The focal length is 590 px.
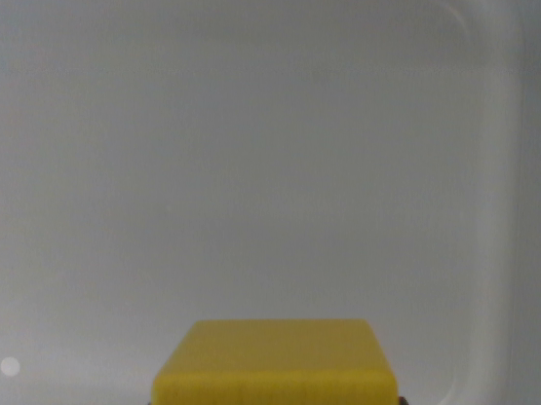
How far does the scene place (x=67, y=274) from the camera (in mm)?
484

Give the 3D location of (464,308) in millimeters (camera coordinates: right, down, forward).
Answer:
(152, 83, 466)

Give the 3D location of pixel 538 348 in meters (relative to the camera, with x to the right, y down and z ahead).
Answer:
(0.209, 0.114, 0.463)

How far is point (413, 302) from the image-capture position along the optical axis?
1.537 ft

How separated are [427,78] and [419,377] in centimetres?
23.4

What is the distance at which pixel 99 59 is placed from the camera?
0.475 m

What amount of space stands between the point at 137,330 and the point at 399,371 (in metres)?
0.212

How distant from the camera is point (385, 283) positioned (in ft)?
1.540

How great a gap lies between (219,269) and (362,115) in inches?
6.53

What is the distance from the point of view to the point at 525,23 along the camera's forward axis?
0.454 m

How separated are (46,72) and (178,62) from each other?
0.344 ft

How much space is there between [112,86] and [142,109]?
0.097 ft

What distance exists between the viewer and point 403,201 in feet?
1.529

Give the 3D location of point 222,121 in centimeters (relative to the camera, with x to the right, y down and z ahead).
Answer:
(-3.8, -6.4, 47.1)

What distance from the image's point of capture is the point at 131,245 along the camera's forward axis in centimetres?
48.0

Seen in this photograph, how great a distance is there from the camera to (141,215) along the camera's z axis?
478mm

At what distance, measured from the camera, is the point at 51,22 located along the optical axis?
0.476m

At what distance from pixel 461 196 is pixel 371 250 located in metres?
0.081
